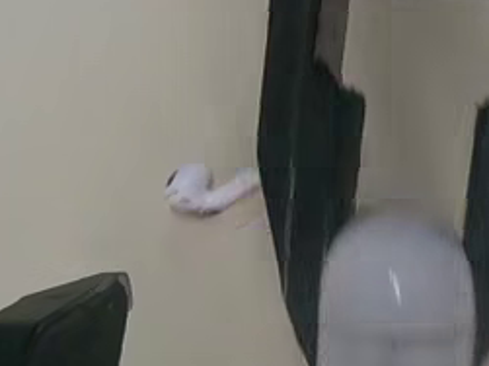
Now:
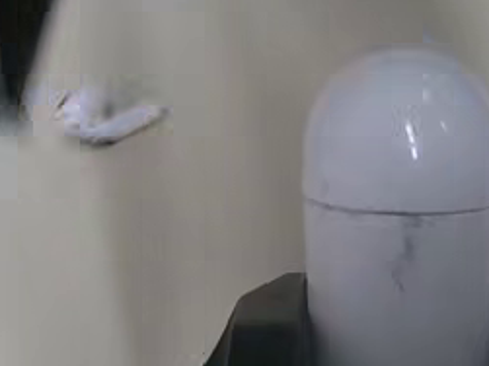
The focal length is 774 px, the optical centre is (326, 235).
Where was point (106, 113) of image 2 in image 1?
[208, 186]
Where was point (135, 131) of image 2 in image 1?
[236, 200]
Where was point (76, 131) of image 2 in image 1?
[185, 204]
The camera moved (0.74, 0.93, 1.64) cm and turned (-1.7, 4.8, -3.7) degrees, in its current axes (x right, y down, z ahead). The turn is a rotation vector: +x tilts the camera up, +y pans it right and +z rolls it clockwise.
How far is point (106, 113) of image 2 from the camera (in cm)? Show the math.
Same point in image 1: (208, 186)
Lens distortion: small
Without the rotation = (208, 186) rotated by (1.7, -4.8, 3.7) degrees = (145, 152)
Disparity in x = 145 - 106 = 39 px
Pixels from centre = 145 - 326 = -181 px
Depth = (focal length * move right - pixels from centre * move ahead) / disparity = (774 * 0.74 - (-181) * 1.64) / 39 = (572.76 - (-296.84)) / 39 = 869.6 / 39 = 22.3 cm
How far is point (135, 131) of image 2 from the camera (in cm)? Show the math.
Same point in image 1: (236, 200)
Lens distortion: small
Without the rotation = (236, 200) rotated by (1.7, -4.8, 3.7) degrees = (173, 168)
Disparity in x = 173 - 135 = 38 px
Pixels from centre = 173 - 326 = -153 px
Depth = (focal length * move right - pixels from centre * move ahead) / disparity = (774 * 0.74 - (-153) * 1.64) / 38 = (572.76 - (-250.92)) / 38 = 823.68 / 38 = 21.7 cm
